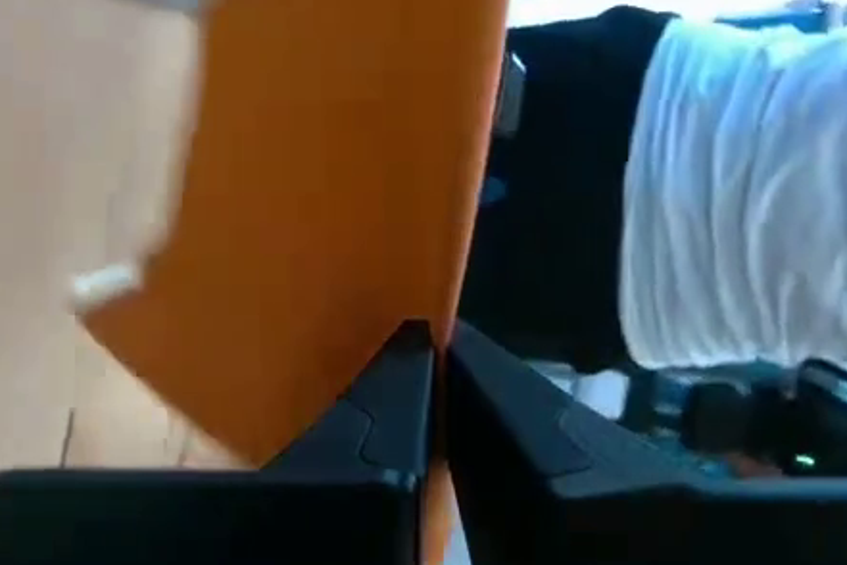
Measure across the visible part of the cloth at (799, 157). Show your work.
Real size: about 32.0 cm
Endpoints: (791, 363), (804, 35)
Size in the image = sqrt((804 - 791)^2 + (363 - 35)^2) = 328 px
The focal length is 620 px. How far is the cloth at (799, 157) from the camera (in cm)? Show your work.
Depth = focal length * real size / size in the image = 620 * 32.0 / 328 = 60.5 cm
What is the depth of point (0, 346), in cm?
19.5
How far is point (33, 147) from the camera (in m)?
0.195
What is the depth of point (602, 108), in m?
0.672
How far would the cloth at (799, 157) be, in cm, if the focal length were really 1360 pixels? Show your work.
Depth = focal length * real size / size in the image = 1360 * 32.0 / 328 = 132.7 cm
